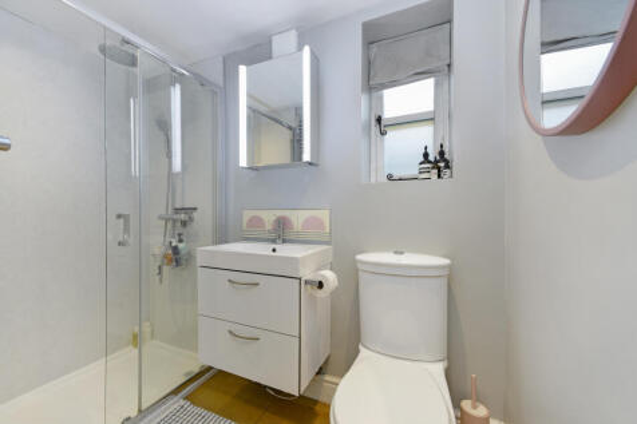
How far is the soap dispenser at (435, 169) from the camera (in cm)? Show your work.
Endpoints: (436, 156), (434, 179)
Real span ≈ 11.1 cm
Span in pixels = √((436 - 434)² + (179 - 156)²) = 23 px
Focal length ≈ 250 px
Depth = focal length · real span / span in pixels = 250 · 11.1 / 23 = 120.7 cm
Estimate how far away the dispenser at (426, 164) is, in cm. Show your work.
Endpoints: (426, 145), (426, 179)
Real span ≈ 17.0 cm
Span in pixels = 179 - 145 = 34 px
Depth = focal length · real span / span in pixels = 250 · 17.0 / 34 = 125.0 cm
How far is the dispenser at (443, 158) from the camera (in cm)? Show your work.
Endpoints: (440, 143), (445, 177)
Real span ≈ 16.8 cm
Span in pixels = √((445 - 440)² + (177 - 143)²) = 34 px
Depth = focal length · real span / span in pixels = 250 · 16.8 / 34 = 123.5 cm
